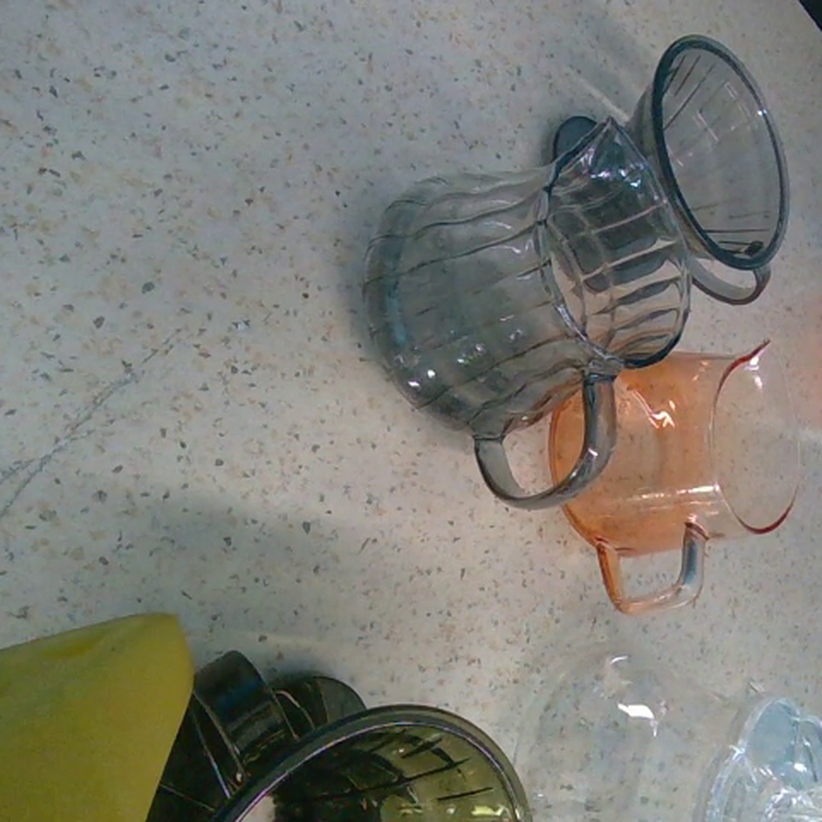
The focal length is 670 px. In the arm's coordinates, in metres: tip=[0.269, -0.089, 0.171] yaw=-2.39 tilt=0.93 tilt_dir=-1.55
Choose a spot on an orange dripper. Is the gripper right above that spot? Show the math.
Orange dripper: at (696, 454)
Spot straight below the gripper: (182, 577)
Error right in the image ≈ 0.163 m
Error up in the image ≈ 0.044 m
Image right, in the arm's axes = (cos(yaw), sin(yaw)) = (cos(-2.39), sin(-2.39)) = (-0.731, -0.683)
Image up, in the arm's axes = (-sin(yaw), cos(yaw)) = (0.683, -0.731)
Move = error right × image right + error up × image up = 0.163 × (-0.731, -0.683) + 0.044 × (0.683, -0.731) = (-0.089, -0.143) m
New position = tip + move = (0.269, -0.089) + (-0.089, -0.143) = (0.180, -0.232) m
Distance to move = √((-0.089)² + (-0.143)²) = 0.168 m
Lined up (within 0.02 m)? 0.168 ≥ 0.02, so no
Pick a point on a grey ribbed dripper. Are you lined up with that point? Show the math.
Grey ribbed dripper: at (721, 154)
Spot straight below the gripper: (182, 577)
Error right in the image ≈ 0.220 m
Error up in the image ≈ 0.201 m
Image right, in the arm's axes = (cos(yaw), sin(yaw)) = (cos(-2.39), sin(-2.39)) = (-0.731, -0.683)
Image up, in the arm's axes = (-sin(yaw), cos(yaw)) = (0.683, -0.731)
Move = error right × image right + error up × image up = 0.220 × (-0.731, -0.683) + 0.201 × (0.683, -0.731) = (-0.024, -0.297) m
New position = tip + move = (0.269, -0.089) + (-0.024, -0.297) = (0.245, -0.386) m
Distance to move = √((-0.024)² + (-0.297)²) = 0.298 m
Lined up (within 0.02 m)? 0.298 ≥ 0.02, so no
